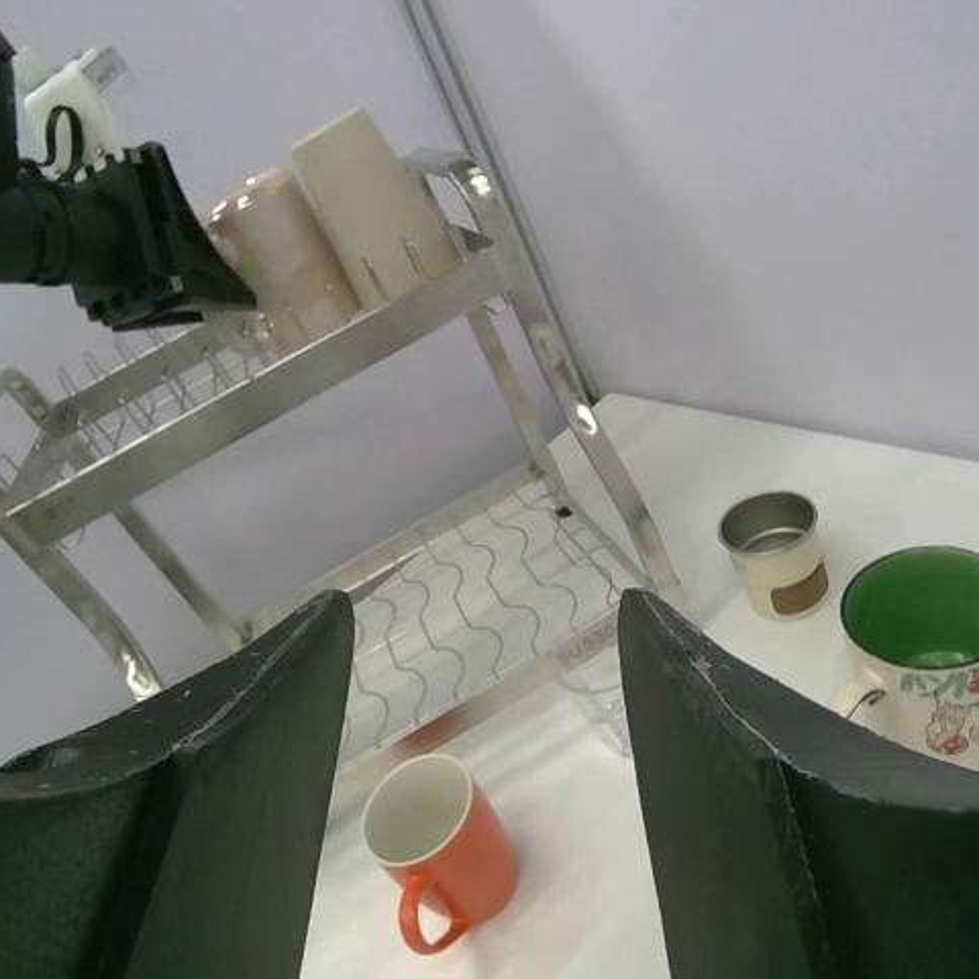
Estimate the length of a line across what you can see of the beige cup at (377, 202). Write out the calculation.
Actual size ≈ 7.2 cm
Opposite edges: (327, 227), (419, 182)
Size in the image = √((419 - 327)² + (227 - 182)²) = 102 px
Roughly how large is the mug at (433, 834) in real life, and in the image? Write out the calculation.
Actual size ≈ 11.4 cm
Opposite edges: (405, 764), (470, 924)
Size in the image = √((470 - 405)² + (924 - 764)²) = 173 px
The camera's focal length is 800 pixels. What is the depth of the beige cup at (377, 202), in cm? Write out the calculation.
Depth = focal length · actual size / size in the image = 800 · 7.2 / 102 = 56.5 cm
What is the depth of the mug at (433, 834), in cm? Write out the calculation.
Depth = focal length · actual size / size in the image = 800 · 11.4 / 173 = 52.7 cm
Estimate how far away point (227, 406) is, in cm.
49.2
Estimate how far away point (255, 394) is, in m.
0.495
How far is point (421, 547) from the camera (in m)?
0.875
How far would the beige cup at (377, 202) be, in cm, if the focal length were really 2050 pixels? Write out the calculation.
Depth = focal length · actual size / size in the image = 2050 · 7.2 / 102 = 144.7 cm
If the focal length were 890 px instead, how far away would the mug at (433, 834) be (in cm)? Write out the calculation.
Depth = focal length · actual size / size in the image = 890 · 11.4 / 173 = 58.6 cm
